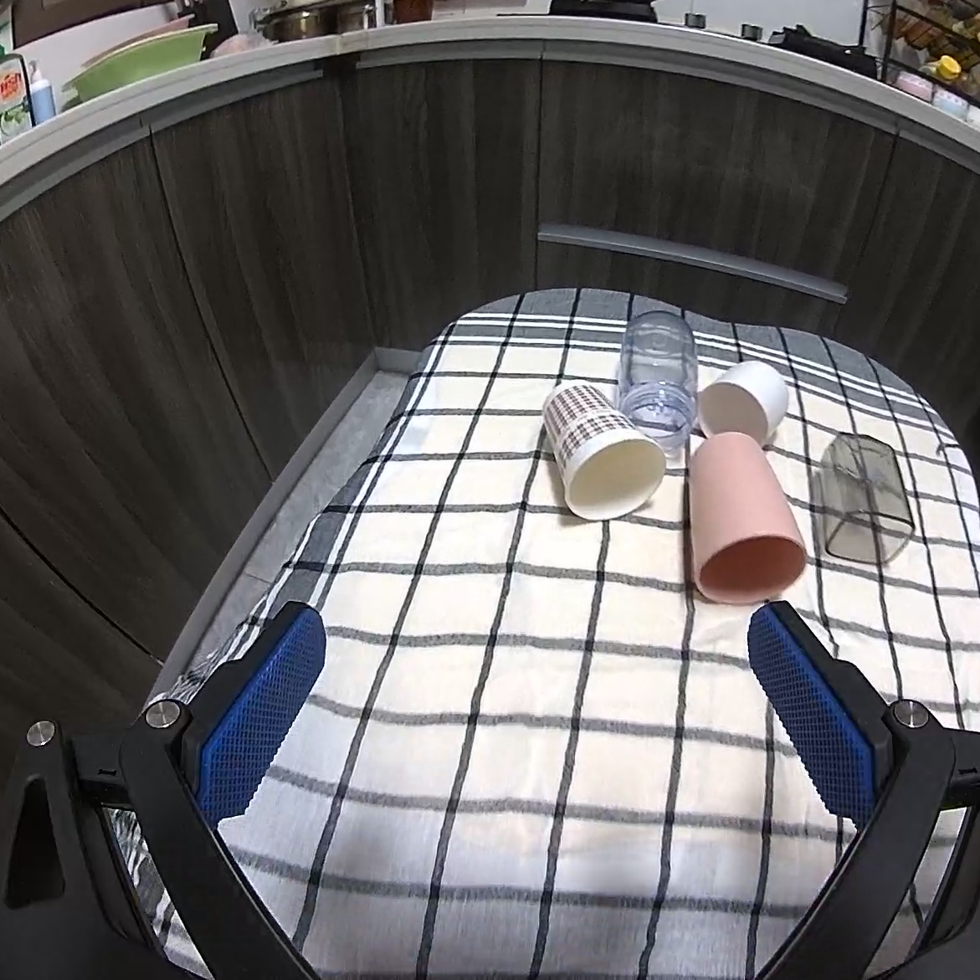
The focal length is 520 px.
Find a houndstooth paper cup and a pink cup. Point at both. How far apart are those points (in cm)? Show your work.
Houndstooth paper cup: at (609, 464), depth ≈ 34.0 cm
Pink cup: at (749, 555), depth ≈ 32.3 cm
Difference in the image plane ≈ 11.3 cm
Depth difference = 34.0 − 32.3 = 1.7 cm
Total distance = √(difference in the image plane² + depth difference²) = √(11.3² + 1.7²) = 11.4 cm
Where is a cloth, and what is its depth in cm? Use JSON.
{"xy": [535, 762], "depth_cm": 24.9}
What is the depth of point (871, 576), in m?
0.34
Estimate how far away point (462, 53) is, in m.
0.65
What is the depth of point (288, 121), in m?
0.64
